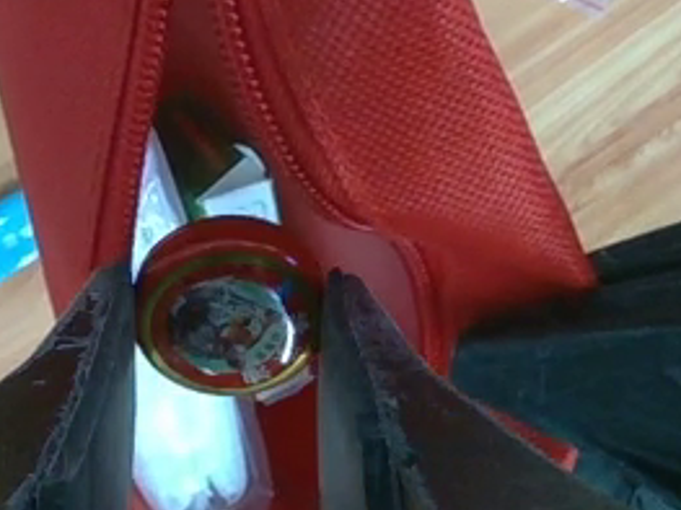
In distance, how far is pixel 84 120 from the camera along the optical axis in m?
0.141

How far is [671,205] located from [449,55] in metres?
0.357

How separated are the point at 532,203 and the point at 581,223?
30.1 centimetres

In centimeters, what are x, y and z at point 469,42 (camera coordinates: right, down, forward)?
(1.5, -2.4, 12.9)

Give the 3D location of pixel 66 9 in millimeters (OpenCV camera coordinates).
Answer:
(-36, -32, 141)

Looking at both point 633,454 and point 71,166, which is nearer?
point 71,166

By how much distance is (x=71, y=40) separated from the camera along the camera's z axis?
0.462 ft

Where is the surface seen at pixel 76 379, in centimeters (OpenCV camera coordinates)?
(-2.4, 1.1, 10.1)

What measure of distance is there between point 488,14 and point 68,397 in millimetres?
303

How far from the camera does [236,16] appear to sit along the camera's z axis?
12.6 centimetres

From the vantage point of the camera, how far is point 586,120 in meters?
0.419

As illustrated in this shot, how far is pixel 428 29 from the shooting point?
4.99 inches

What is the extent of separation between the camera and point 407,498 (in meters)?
0.079

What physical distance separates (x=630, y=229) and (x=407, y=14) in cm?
34.6

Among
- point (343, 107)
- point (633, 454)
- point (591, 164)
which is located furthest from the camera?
point (591, 164)

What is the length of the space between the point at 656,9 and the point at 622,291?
0.290 m

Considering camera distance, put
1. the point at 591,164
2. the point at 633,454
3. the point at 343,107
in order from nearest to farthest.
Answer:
the point at 343,107 < the point at 633,454 < the point at 591,164

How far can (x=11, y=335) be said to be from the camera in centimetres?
31.7

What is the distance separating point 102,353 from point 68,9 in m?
0.053

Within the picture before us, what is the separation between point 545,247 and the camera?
149 mm

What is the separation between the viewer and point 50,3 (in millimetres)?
144

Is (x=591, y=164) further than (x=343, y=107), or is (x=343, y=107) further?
(x=591, y=164)
